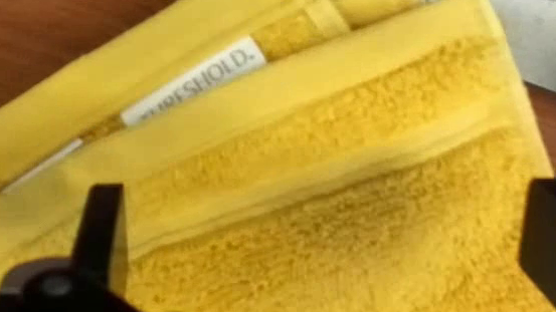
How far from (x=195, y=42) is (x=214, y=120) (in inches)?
0.77

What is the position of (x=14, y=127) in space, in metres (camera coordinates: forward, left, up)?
(0.172, 0.063, 0.007)

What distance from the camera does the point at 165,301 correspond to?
0.626 ft

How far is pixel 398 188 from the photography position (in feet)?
0.629

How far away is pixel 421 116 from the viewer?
0.186 meters

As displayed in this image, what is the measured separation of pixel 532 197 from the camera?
16.7 cm

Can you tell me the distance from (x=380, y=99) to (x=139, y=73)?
0.059 m

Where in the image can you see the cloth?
(321, 283)

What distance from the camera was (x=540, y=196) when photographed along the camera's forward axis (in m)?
0.164

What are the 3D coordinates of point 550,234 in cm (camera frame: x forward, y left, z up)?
(16.0, -5.6, -1.6)

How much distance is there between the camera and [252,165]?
7.26 inches

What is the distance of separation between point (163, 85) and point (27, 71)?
0.043m

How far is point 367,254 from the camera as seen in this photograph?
195 millimetres

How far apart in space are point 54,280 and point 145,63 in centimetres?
7.3

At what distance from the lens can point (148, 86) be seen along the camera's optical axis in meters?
0.175
